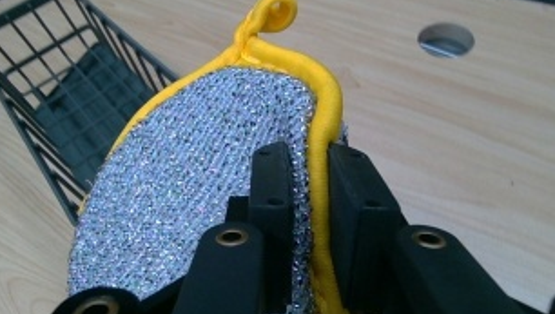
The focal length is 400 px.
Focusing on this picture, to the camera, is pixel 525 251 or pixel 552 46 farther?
pixel 552 46

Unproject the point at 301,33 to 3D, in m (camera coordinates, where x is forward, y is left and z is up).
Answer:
(0.404, -0.025, 0.126)

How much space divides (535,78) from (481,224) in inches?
5.93

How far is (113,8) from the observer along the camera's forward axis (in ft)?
1.57

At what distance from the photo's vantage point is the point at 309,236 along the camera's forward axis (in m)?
0.10

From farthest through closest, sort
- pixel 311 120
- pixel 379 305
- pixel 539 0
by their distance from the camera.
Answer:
1. pixel 539 0
2. pixel 311 120
3. pixel 379 305

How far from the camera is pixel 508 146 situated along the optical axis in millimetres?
296

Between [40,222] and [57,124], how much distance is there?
0.289ft

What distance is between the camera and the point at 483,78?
33.7 centimetres

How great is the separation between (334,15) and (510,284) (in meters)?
0.30

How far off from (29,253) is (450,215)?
0.31 meters

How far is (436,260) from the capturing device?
6.6 cm

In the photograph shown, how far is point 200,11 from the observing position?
45.0 centimetres

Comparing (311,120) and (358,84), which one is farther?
(358,84)

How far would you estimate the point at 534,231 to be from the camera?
0.843 feet

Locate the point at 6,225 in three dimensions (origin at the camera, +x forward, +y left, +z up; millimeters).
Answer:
(315, 220, -56)

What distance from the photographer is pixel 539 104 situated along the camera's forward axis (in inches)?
12.36
